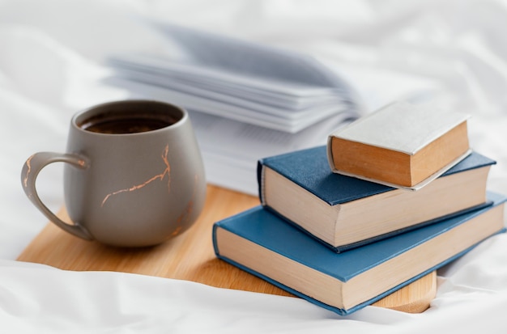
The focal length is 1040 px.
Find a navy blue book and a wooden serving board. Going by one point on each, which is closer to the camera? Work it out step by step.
Navy blue book: pixel (363, 199), depth ≈ 68.1 cm
Wooden serving board: pixel (189, 256), depth ≈ 74.9 cm
Depths: 68.1 < 74.9
Closer: navy blue book
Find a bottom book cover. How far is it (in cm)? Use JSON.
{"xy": [354, 265], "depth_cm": 66.3}
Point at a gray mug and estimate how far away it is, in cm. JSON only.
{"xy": [126, 173], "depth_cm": 70.2}
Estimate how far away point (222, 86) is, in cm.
89.8
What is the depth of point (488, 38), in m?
1.233
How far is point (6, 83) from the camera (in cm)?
110.7
